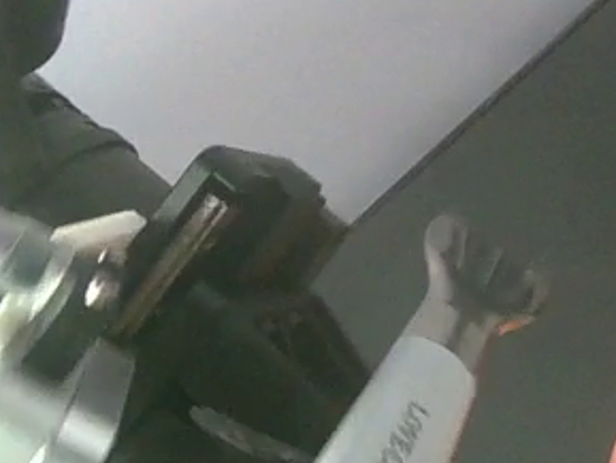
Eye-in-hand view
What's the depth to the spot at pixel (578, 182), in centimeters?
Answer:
About 58 centimeters.
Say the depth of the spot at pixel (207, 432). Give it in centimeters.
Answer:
About 23 centimeters from the camera.
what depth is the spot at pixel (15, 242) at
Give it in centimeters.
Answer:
Approximately 17 centimeters.
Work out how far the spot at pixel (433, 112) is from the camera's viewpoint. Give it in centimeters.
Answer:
Roughly 76 centimeters.
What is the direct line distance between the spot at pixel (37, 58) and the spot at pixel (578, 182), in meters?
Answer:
About 0.42 meters.
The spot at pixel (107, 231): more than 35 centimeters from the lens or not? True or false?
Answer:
false
